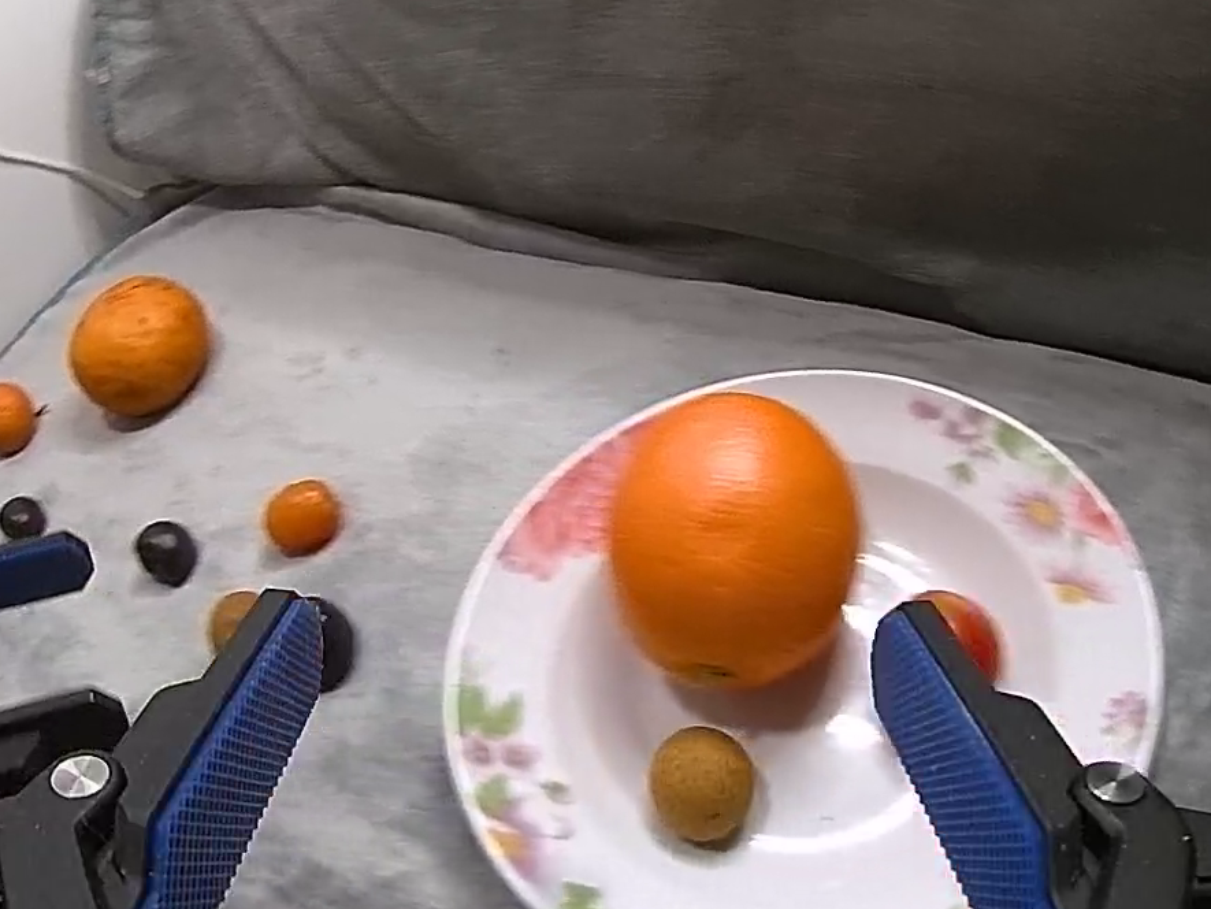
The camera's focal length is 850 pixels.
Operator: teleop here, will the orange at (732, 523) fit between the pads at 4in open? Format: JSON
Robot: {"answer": true}
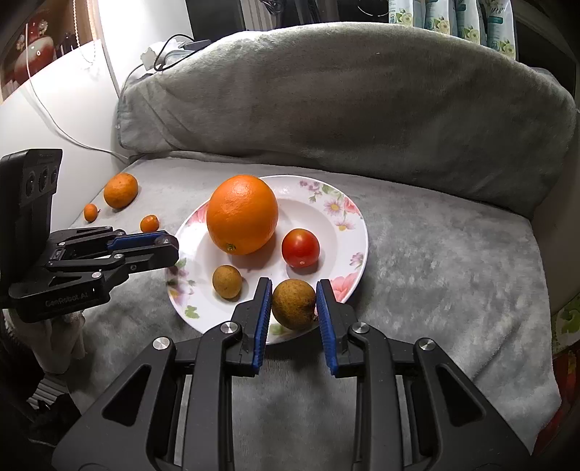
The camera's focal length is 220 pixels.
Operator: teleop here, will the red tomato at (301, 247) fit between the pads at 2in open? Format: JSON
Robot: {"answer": true}
